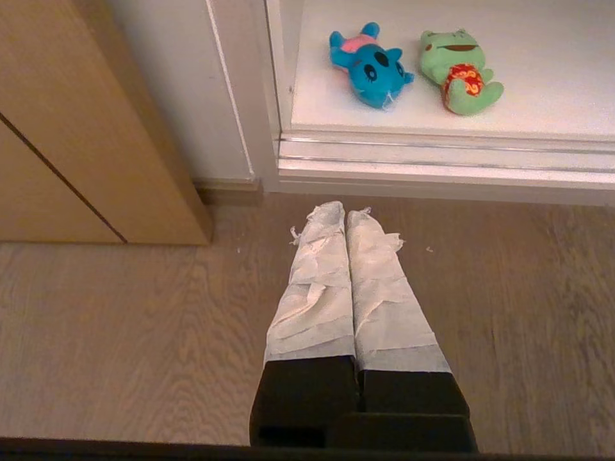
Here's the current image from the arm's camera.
Q1. How far back from the lens is the spot at pixel (65, 205)? Give it in millimeters. Answer in a sentence.
A1. The spot at pixel (65, 205) has a depth from the camera of 649 millimetres.

Q2. how far away is the spot at pixel (587, 99) from the camera in this shot
Give it in millimeters. Answer in a sentence.
A2. The spot at pixel (587, 99) has a depth from the camera of 848 millimetres.

Q3. Please report the distance between the lens and the wooden floor at pixel (83, 320). Give it in millimeters. Answer in a sentence.
A3. Judging by eye, the wooden floor at pixel (83, 320) is 745 millimetres from the camera.

